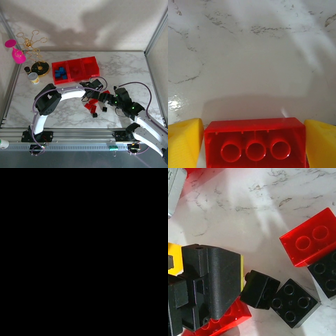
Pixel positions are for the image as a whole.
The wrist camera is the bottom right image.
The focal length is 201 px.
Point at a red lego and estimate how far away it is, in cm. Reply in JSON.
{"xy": [313, 238], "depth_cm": 17.0}
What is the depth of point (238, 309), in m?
0.198
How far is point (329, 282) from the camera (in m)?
0.158
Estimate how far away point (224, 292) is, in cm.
15.9
